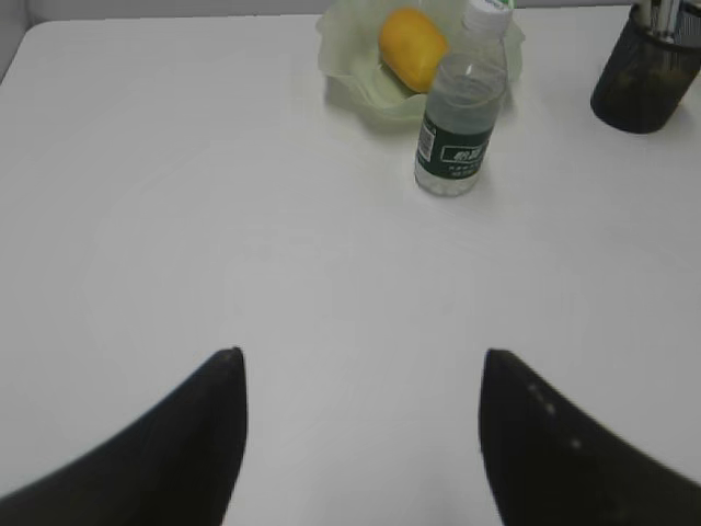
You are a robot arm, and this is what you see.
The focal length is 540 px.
Estimate the distance from the camera to the surface at (157, 281). I need it in mm.

~415 millimeters.

Which of the surface at (469, 382) and the surface at (636, 162) is at the front, depth-wise?

The surface at (469, 382).

camera to the surface at (227, 230) longer than camera to the surface at (635, 407)? (Y/N)

Y.

How far does the camera sit from the bottle at (460, 109) (mm)?

~402 millimeters.

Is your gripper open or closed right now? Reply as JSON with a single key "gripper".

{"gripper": "open"}

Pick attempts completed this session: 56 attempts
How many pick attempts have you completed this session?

I have completed 56 pick attempts this session.

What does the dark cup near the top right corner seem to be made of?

It seems to be made of dark, see-through plastic or glass.

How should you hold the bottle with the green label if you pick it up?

Gently, upright, without squeezing hard

